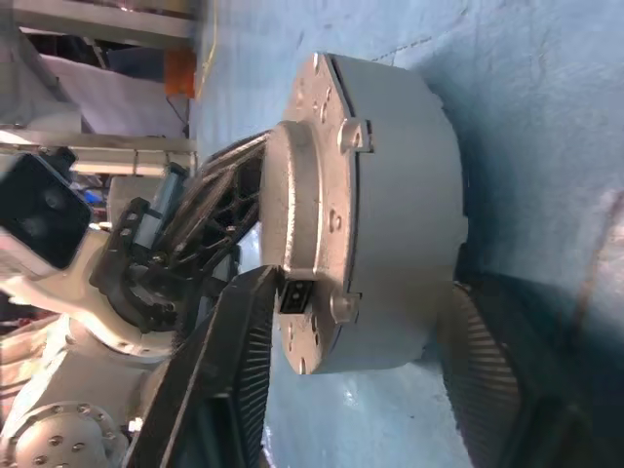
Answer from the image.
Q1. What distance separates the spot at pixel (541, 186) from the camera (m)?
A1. 0.080 meters

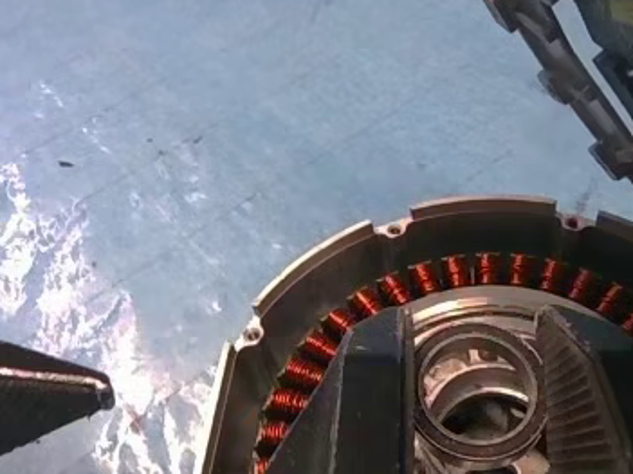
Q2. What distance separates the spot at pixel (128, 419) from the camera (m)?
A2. 0.158 meters

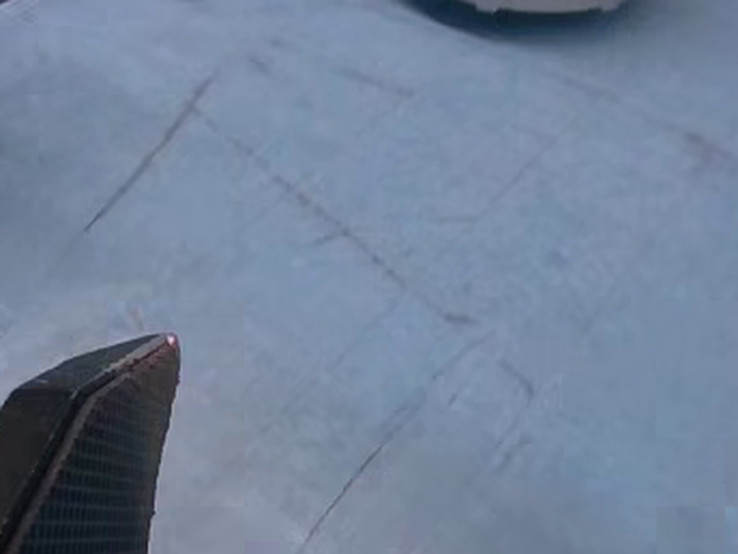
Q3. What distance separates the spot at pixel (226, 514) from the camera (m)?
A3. 0.139 meters

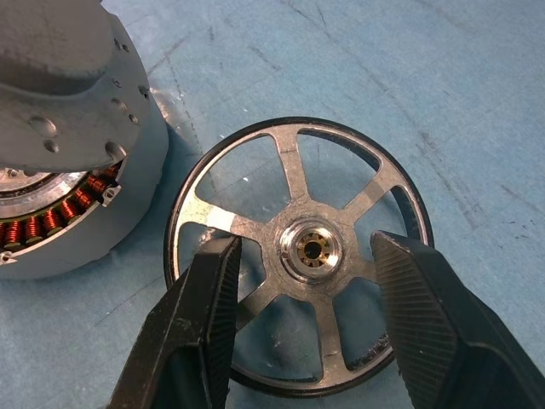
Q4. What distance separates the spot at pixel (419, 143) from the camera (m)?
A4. 0.148 meters

